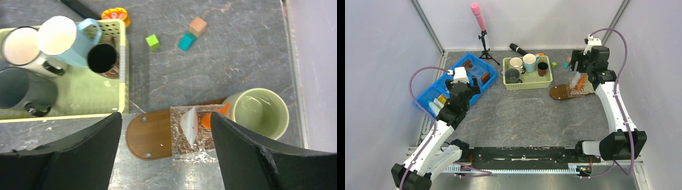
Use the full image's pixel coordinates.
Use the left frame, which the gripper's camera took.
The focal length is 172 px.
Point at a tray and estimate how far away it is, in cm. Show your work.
Pixel: (151, 136)
Edges: (147, 113), (149, 160)
Size in pixels = √((149 − 147)² + (160 − 113)²) = 47 px
Real size ≈ 10.0 cm
Distance from the camera = focal length × real size ÷ size in pixels = 172 × 10.0 ÷ 47 = 36.6 cm
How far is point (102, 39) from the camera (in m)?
0.421
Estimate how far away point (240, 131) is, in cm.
9.6
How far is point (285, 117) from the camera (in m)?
0.278
